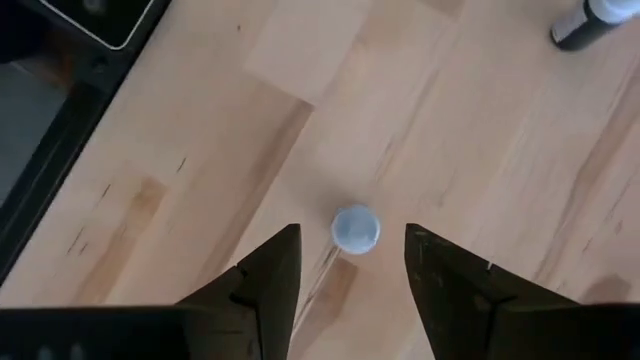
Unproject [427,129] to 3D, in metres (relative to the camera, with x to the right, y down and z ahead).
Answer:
(0.049, -0.024, 0.153)

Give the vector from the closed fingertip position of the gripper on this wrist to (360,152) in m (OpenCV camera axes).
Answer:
(0.007, -0.032, 0.045)

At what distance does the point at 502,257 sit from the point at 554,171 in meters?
0.046

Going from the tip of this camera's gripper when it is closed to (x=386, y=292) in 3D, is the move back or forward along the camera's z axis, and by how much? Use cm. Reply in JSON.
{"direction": "forward", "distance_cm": 3.8}

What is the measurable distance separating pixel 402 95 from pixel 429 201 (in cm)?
5.2

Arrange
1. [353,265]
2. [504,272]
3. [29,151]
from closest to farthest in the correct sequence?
[504,272] → [353,265] → [29,151]

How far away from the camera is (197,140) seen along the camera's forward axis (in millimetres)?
167

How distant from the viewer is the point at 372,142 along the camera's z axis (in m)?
0.154

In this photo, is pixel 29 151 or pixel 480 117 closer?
pixel 480 117

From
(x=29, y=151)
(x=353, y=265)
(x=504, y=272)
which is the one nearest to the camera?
(x=504, y=272)

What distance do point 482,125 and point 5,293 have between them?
25.2cm

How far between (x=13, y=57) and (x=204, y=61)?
9.4cm

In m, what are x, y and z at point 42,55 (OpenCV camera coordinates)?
(-0.143, -0.064, 0.162)

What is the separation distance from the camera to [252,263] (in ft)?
0.244

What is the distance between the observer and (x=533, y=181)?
0.483 feet

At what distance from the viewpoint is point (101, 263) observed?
0.538ft

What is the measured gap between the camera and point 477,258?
77 mm

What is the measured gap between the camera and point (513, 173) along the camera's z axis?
14.8 centimetres

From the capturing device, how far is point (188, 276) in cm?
15.8

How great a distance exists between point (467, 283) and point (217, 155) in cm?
13.5

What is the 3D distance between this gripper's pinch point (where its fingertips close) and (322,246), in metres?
0.045

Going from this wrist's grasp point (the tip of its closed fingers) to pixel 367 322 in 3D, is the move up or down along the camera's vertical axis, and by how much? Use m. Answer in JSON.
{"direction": "down", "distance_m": 0.046}

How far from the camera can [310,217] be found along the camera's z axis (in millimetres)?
153

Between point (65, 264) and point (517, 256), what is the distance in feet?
0.727

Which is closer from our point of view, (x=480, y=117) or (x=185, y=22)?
(x=480, y=117)

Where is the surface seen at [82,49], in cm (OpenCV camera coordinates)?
(-12.2, -6.6, 16.1)
